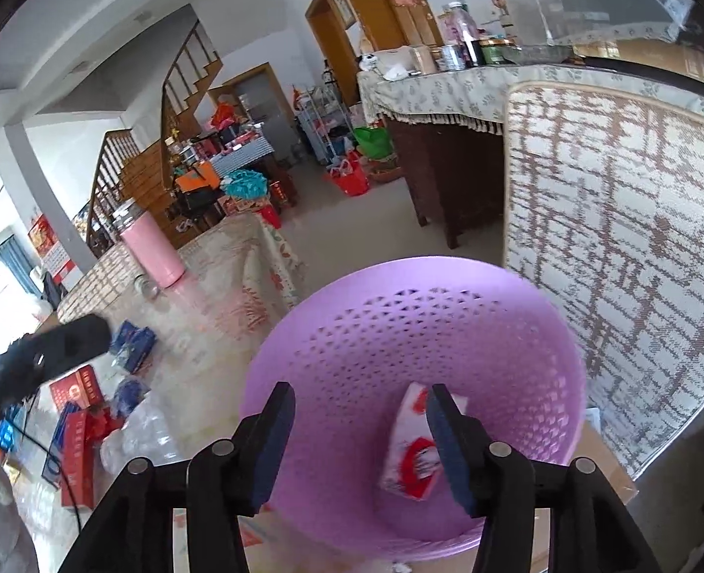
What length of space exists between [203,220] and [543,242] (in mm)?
2997

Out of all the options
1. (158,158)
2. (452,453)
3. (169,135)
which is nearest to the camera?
(452,453)

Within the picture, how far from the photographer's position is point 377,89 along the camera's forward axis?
1.239 m

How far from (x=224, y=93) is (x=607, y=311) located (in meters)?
4.983

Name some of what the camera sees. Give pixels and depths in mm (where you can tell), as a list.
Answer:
- purple perforated wastebasket (365, 334): 272 mm
- red-and-white KFC box (412, 455)

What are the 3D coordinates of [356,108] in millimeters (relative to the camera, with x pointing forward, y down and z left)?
(3229, -2163, -38)

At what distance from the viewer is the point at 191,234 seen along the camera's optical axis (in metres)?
2.860

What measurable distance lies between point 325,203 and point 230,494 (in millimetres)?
2804

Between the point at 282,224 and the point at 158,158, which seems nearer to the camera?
the point at 282,224

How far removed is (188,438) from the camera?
207 mm

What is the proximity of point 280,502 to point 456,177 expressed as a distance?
145.1 cm

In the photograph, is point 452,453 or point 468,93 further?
point 468,93

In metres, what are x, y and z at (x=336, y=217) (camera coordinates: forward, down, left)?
(2.374, -0.547, 0.124)

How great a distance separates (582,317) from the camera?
1.084 feet

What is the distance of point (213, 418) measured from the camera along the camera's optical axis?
21.5 cm

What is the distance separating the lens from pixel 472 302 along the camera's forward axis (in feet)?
0.771

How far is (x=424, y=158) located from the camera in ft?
4.154

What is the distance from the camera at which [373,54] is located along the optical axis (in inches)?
49.19
